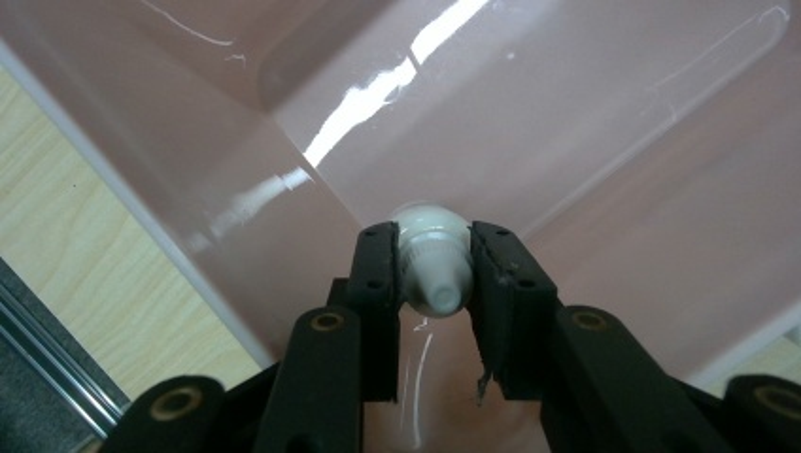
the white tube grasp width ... 0.6 in
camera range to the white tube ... 3.5 in
